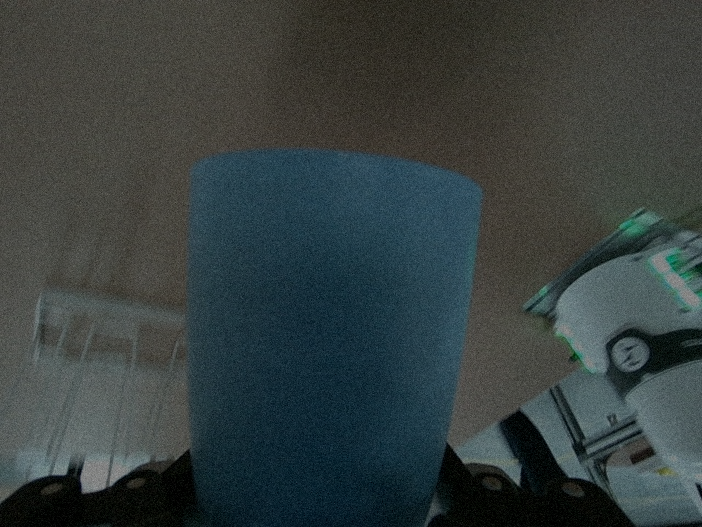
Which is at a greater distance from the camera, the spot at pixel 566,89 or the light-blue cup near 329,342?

The spot at pixel 566,89

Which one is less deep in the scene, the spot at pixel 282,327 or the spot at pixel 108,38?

The spot at pixel 282,327

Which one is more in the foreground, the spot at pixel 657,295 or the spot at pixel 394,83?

The spot at pixel 394,83

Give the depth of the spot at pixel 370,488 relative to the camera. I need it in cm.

~9.6 cm

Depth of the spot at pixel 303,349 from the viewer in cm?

~8.7 cm

